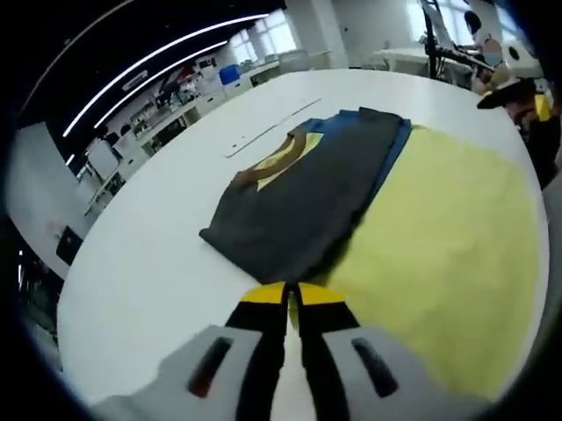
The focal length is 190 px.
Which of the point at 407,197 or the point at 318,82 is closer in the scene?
the point at 407,197

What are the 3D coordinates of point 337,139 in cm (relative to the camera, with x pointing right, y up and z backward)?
(7.4, 10.4, -26.5)

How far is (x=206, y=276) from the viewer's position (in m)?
0.18

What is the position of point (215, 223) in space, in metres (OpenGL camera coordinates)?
(-0.096, -0.021, -0.227)

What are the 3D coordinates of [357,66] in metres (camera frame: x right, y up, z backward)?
(1.692, 3.494, -3.392)

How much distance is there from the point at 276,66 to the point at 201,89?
49.16 inches

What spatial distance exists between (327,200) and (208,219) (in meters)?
0.17

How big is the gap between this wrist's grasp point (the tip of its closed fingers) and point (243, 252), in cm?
7.3

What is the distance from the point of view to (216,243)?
7.89 inches

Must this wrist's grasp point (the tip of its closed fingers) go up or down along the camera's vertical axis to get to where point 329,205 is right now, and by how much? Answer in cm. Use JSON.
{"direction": "up", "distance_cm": 5.2}

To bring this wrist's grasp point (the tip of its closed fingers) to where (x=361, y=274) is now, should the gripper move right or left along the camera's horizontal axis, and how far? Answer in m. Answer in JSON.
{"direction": "right", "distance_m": 0.062}

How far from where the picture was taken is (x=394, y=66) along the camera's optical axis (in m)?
1.51

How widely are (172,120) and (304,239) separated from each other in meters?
2.40

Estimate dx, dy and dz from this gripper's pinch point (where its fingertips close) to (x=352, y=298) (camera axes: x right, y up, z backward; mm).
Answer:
(52, -22, -4)

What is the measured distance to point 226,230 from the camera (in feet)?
0.69

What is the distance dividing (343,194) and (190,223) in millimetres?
222

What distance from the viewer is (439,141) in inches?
8.16

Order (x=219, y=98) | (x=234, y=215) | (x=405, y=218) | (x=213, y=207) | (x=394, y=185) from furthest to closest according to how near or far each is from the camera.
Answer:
(x=219, y=98)
(x=213, y=207)
(x=234, y=215)
(x=394, y=185)
(x=405, y=218)

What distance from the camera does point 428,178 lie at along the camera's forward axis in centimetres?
17.4

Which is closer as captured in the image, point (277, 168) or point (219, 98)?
point (277, 168)

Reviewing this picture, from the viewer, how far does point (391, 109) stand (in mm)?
309

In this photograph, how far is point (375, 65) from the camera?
6.781 ft

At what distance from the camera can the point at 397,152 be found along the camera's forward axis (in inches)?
8.39

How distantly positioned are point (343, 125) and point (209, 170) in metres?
0.27

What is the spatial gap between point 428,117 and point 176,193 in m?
0.54

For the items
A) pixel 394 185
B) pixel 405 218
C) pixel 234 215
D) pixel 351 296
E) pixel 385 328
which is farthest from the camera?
pixel 234 215

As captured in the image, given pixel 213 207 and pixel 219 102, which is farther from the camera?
pixel 219 102
